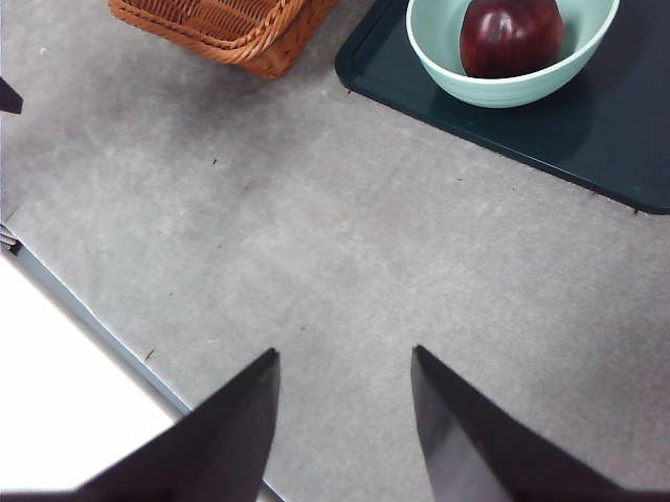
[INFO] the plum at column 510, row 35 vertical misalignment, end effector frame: 8.9 cm up
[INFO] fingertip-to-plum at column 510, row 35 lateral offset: 9.6 cm right
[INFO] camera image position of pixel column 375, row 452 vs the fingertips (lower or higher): lower
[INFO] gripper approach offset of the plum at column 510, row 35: 19.8 cm
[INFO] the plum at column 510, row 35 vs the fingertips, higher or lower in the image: higher
